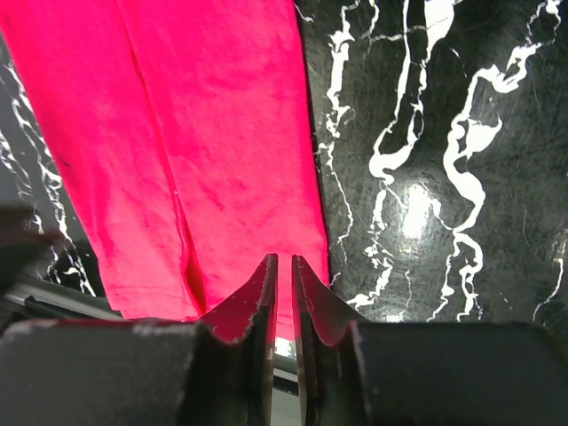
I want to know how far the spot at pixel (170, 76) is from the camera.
The spot at pixel (170, 76) sits about 22.0 centimetres away.
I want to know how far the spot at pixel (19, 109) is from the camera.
The spot at pixel (19, 109) sits about 28.5 centimetres away.
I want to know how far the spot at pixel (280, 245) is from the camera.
The spot at pixel (280, 245) sits about 24.7 centimetres away.
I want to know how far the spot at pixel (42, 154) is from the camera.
The spot at pixel (42, 154) sits about 29.8 centimetres away.
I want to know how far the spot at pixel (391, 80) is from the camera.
The spot at pixel (391, 80) sits about 18.2 centimetres away.
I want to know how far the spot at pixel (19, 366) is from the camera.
The spot at pixel (19, 366) sits about 3.1 centimetres away.
